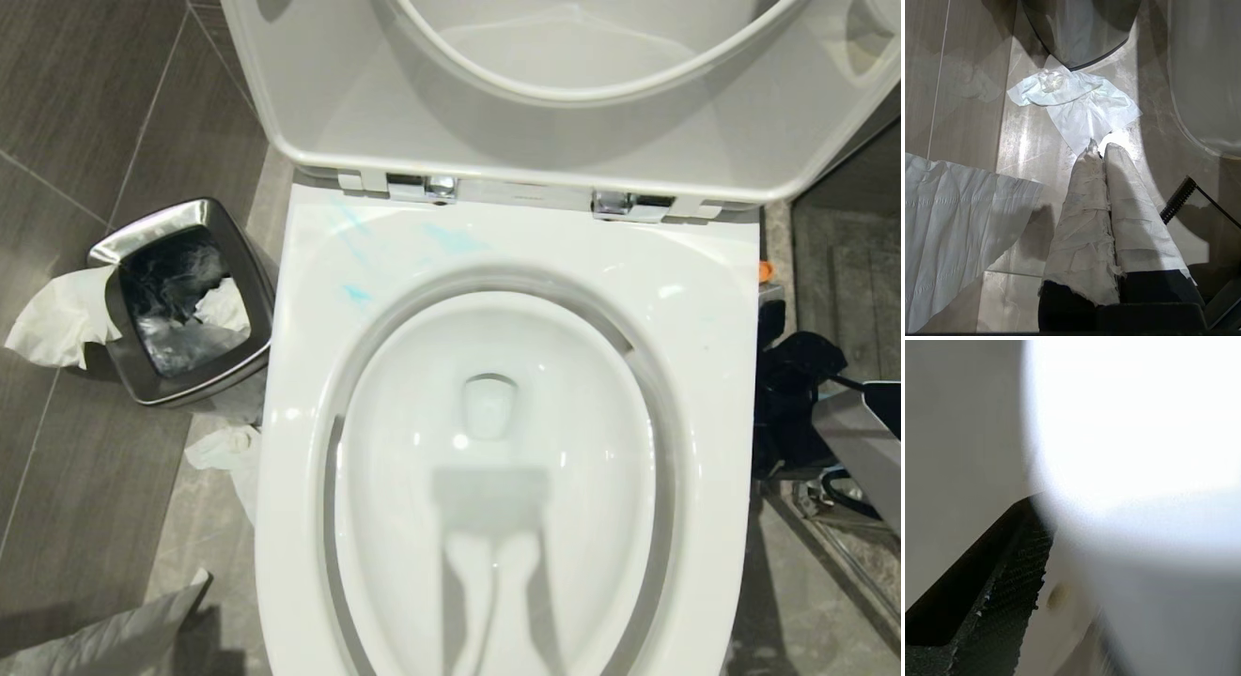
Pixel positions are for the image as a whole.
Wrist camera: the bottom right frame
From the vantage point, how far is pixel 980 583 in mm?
94

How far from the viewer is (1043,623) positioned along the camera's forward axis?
27.7 centimetres

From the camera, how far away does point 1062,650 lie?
28.9 centimetres

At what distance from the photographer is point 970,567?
0.321 feet

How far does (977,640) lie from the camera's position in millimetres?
85

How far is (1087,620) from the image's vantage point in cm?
30.2

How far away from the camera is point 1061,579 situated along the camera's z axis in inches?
11.13

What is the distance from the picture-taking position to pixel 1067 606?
289mm
